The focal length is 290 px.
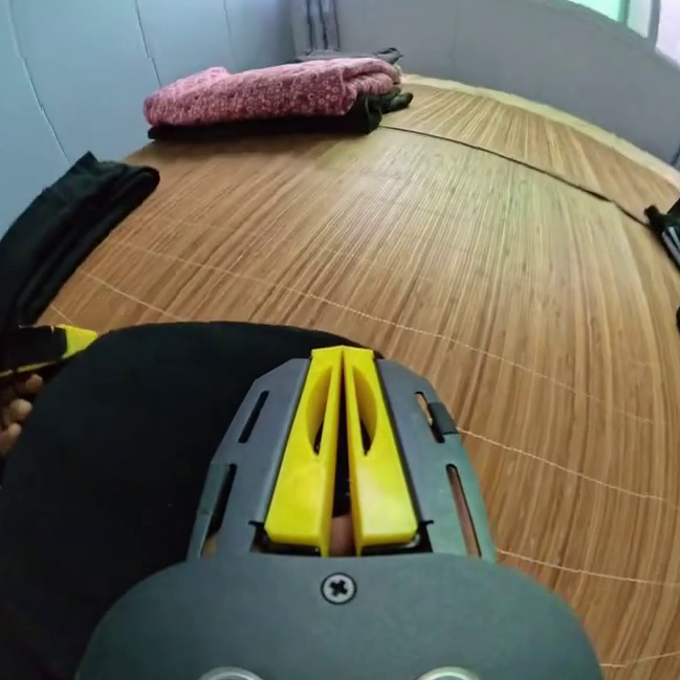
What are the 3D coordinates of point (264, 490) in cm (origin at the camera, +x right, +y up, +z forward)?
(-1.9, -3.6, 6.4)

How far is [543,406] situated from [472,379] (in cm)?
5.7

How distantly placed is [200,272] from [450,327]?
0.797 ft

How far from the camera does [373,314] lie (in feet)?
0.750

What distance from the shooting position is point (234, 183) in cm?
38.4

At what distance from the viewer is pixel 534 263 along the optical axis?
0.255m

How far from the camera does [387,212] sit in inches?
12.11

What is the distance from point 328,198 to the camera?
33.3cm

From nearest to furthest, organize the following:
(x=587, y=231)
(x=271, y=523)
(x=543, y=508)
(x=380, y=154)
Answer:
(x=271, y=523)
(x=543, y=508)
(x=587, y=231)
(x=380, y=154)

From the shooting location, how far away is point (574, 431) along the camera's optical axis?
0.529ft

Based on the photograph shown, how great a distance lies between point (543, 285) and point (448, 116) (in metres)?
0.534

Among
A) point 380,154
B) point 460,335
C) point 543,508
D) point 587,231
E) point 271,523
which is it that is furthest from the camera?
point 380,154

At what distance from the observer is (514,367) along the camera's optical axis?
19.4 centimetres

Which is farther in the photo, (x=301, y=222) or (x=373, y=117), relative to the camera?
(x=373, y=117)

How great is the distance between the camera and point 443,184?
340 mm

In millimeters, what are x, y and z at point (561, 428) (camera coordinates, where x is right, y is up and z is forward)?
(155, -58, 164)

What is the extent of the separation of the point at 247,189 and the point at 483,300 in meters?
0.333

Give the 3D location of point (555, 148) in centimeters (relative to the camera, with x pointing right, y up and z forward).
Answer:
(46.4, 43.2, 46.1)

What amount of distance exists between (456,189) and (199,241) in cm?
32.0

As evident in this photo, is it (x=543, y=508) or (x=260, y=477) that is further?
(x=543, y=508)

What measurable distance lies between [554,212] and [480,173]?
11.9cm

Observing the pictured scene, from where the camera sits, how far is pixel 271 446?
7.5 centimetres
